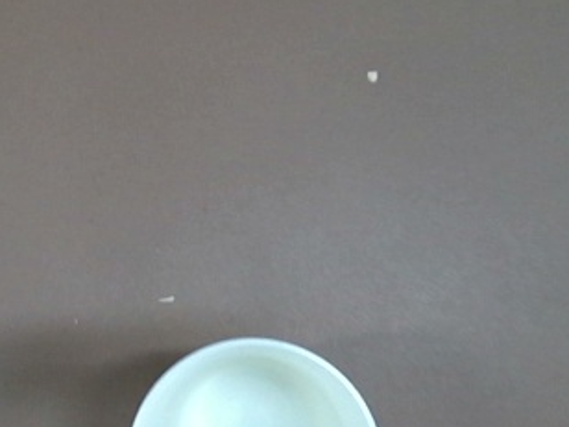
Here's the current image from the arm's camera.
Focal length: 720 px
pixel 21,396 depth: 279 mm.
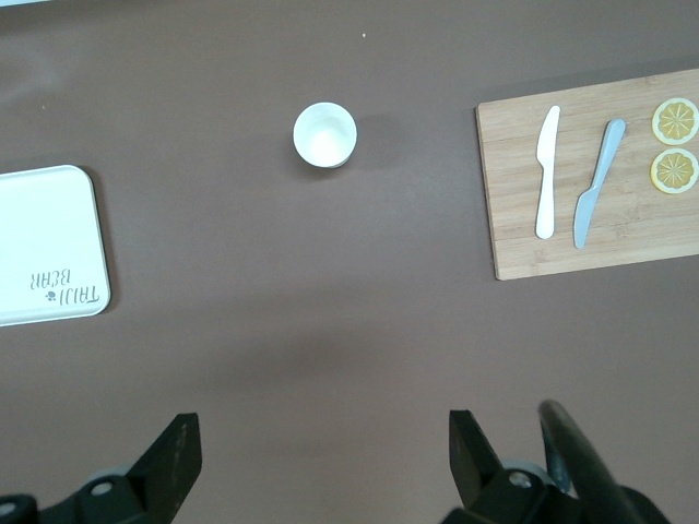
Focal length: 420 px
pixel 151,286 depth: 617 mm.
